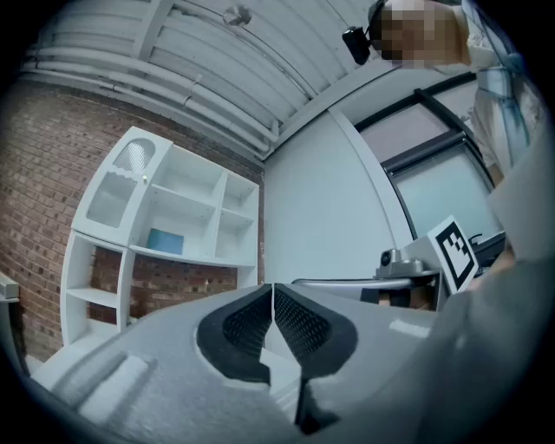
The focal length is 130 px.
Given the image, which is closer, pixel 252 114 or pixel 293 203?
pixel 293 203

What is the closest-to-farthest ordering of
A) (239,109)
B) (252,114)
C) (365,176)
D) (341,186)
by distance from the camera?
(365,176)
(341,186)
(239,109)
(252,114)

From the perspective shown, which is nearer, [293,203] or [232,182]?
[232,182]

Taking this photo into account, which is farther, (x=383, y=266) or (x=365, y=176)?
(x=365, y=176)

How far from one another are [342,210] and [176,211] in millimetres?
1108

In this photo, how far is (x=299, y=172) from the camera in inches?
48.01

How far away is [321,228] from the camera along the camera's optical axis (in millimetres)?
900

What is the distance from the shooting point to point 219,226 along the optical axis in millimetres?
967

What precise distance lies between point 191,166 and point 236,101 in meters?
1.047

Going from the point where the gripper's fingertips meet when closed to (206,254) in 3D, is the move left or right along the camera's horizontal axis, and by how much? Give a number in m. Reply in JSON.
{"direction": "left", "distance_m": 0.389}

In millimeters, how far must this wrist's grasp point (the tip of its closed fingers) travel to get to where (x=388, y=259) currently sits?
124

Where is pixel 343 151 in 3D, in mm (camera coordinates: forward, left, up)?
(912, -556, 550)

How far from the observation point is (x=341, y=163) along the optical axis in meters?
0.910

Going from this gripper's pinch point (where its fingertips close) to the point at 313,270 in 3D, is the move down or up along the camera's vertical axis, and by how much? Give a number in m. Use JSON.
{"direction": "down", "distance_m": 0.303}

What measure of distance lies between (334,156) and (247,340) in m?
1.201

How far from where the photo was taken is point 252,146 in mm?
1423

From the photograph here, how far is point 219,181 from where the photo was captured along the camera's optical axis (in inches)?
35.09

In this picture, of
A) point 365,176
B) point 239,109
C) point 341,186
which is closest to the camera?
point 365,176

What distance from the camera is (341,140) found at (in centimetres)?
95.1

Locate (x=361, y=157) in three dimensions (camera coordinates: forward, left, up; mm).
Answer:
(787, -619, 446)

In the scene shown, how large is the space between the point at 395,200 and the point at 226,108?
1.464 meters

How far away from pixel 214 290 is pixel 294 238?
0.727 metres

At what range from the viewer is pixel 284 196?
4.218ft

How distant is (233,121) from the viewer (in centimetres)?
117.8

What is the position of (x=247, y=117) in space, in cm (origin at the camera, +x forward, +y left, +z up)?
(103.5, 25.5, 96.2)

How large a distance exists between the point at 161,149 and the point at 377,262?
135.9cm

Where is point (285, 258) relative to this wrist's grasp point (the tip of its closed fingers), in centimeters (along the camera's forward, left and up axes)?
(94.1, -8.3, -27.3)
